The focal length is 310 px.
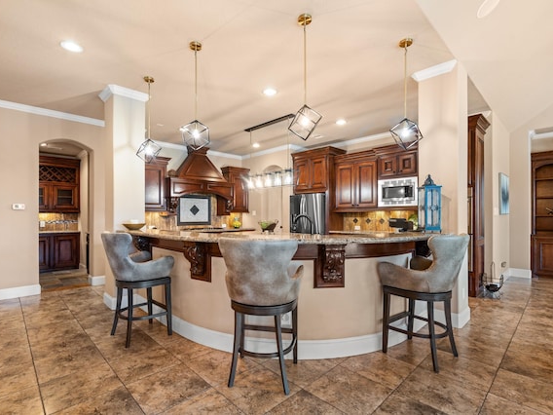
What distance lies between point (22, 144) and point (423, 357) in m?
5.82

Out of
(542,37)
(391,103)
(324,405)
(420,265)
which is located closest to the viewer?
(324,405)

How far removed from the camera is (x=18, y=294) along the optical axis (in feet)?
14.3

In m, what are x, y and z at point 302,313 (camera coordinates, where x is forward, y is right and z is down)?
(2.53, 0.21, 0.87)

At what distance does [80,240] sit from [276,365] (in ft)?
20.7

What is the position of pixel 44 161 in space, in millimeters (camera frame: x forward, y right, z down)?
(6562, -5135, -1024)

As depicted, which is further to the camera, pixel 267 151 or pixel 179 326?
pixel 267 151

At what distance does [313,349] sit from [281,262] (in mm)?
999

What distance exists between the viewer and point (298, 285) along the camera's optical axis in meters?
2.19

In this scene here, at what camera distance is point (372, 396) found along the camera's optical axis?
2.00 metres

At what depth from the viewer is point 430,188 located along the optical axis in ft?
10.7

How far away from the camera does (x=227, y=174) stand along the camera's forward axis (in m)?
7.59

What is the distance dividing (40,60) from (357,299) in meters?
3.98

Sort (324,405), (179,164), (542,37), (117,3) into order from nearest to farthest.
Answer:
(324,405) < (117,3) < (542,37) < (179,164)

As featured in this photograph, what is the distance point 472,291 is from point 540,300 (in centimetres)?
83

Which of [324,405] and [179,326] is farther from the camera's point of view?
[179,326]

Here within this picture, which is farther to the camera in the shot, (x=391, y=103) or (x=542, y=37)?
(x=391, y=103)

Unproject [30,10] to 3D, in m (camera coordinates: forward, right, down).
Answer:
(2.38, -1.97, -1.58)

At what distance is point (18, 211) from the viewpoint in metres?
4.44

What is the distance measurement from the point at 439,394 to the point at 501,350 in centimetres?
113

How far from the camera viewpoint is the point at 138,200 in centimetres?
400

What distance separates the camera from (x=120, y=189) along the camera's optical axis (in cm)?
383

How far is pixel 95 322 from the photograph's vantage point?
3.30 meters
